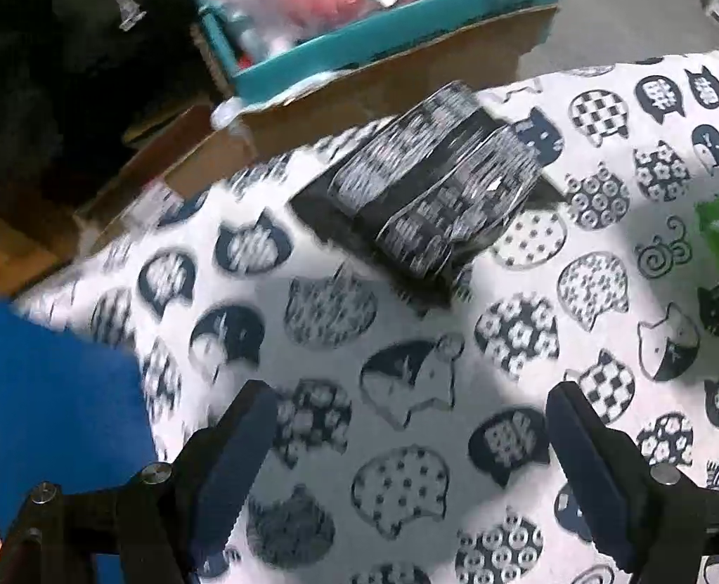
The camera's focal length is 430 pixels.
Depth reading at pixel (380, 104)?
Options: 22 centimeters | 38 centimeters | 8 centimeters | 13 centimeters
38 centimeters
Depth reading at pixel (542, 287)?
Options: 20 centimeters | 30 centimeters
20 centimeters
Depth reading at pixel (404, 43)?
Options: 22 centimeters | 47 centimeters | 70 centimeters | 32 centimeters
32 centimeters
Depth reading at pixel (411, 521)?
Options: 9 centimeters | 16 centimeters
16 centimeters
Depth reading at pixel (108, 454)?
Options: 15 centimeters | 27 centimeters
15 centimeters
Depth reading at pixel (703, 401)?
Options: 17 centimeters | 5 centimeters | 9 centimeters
17 centimeters
